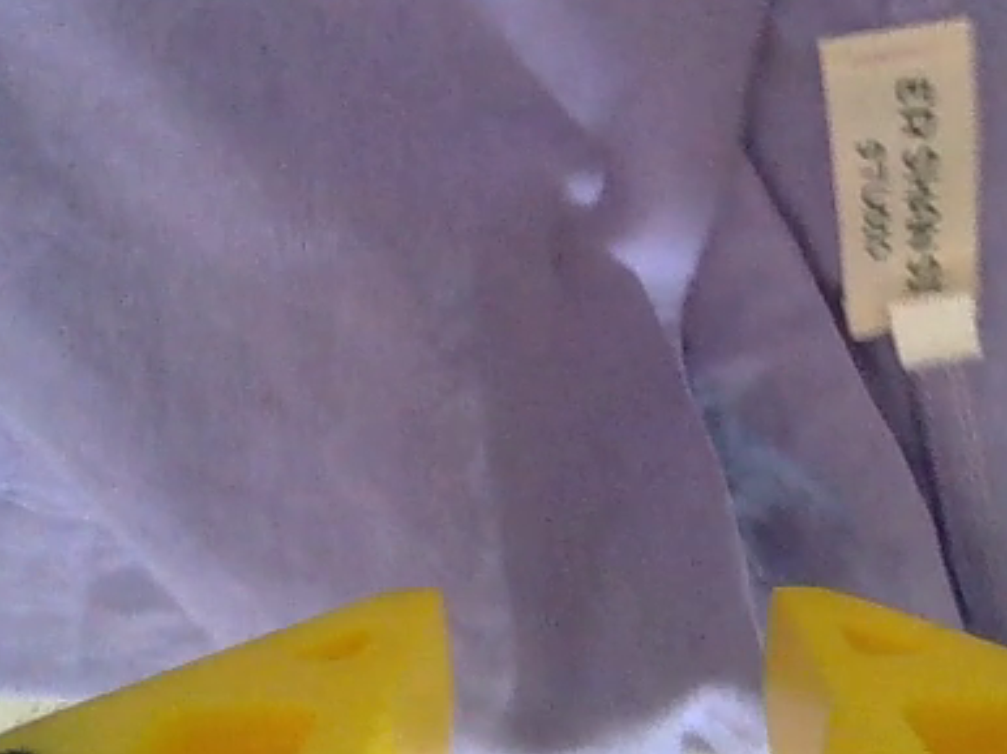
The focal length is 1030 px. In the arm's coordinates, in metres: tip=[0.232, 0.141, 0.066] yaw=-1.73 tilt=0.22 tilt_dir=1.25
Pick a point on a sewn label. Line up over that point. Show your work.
Sewn label: pixel (898, 84)
Where the gripper would land: (672, 396)
Offset right in the picture ≈ 0.025 m
Offset up in the picture ≈ 0.038 m
Picture right, in the arm's axes = (cos(yaw), sin(yaw)) = (cos(-1.73), sin(-1.73)) = (-0.159, -0.987)
Picture up, in the arm's axes = (-sin(yaw), cos(yaw)) = (0.987, -0.159)
Move = offset right * picture right + offset up * picture up = 0.025 * (-0.159, -0.987) + 0.038 * (0.987, -0.159) = (0.034, -0.031) m
Goal = tip + move = (0.232, 0.141) + (0.034, -0.031) = (0.266, 0.110) m
Length of the move = sqrt(0.034^2 + (-0.031)^2) = 0.046 m
Already lined up (within 0.02 m)? 0.046 >= 0.02, so no
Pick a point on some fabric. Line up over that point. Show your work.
Fabric: pixel (296, 30)
Where the gripper would land: (672, 396)
Offset right in the picture ≈ -0.050 m
Offset up in the picture ≈ 0.044 m
Picture right, in the arm's axes = (cos(yaw), sin(yaw)) = (cos(-1.73), sin(-1.73)) = (-0.159, -0.987)
Picture up, in the arm's axes = (-sin(yaw), cos(yaw)) = (0.987, -0.159)
Move = offset right * picture right + offset up * picture up = -0.050 * (-0.159, -0.987) + 0.044 * (0.987, -0.159) = (0.051, 0.042) m
Goal = tip + move = (0.232, 0.141) + (0.051, 0.042) = (0.283, 0.183) m
Length of the move = sqrt(0.051^2 + 0.042^2) = 0.066 m
Already lined up (within 0.02 m)? 0.066 >= 0.02, so no
